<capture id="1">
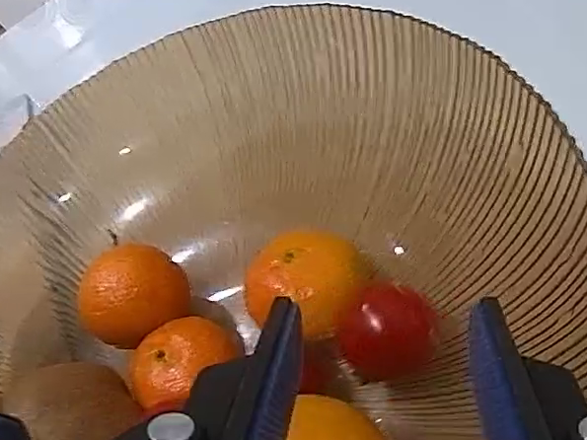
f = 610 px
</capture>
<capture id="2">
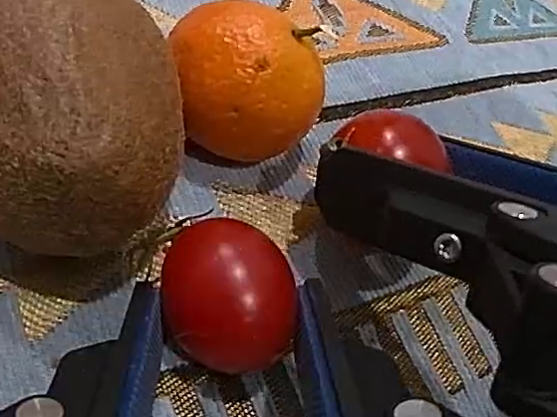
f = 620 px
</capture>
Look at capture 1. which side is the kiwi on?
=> left
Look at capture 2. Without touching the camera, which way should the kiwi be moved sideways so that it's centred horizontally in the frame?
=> right
